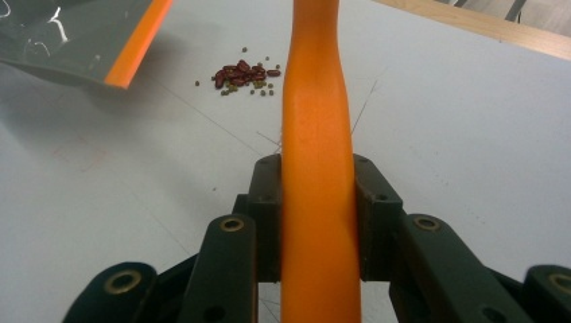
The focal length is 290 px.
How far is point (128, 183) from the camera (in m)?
0.233
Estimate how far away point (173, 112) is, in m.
0.282
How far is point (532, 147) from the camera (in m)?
0.240
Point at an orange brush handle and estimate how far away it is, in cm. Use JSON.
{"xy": [319, 250], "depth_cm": 7.9}
